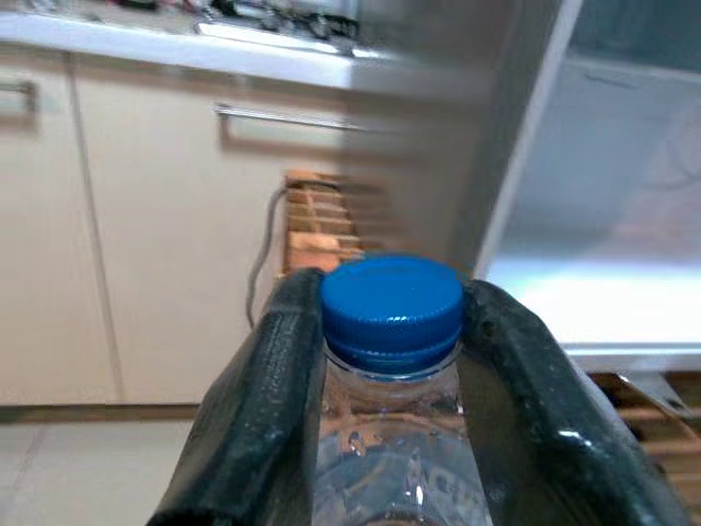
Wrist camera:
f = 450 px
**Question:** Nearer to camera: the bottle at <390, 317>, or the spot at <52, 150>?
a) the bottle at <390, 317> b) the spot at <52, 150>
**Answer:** a) the bottle at <390, 317>

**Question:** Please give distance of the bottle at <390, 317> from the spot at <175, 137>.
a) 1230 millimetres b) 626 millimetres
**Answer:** b) 626 millimetres

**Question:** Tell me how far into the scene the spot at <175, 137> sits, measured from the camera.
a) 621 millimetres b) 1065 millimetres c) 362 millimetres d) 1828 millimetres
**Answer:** a) 621 millimetres

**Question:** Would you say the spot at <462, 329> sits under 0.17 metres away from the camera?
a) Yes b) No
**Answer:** a) Yes

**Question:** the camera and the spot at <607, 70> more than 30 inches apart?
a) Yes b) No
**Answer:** b) No

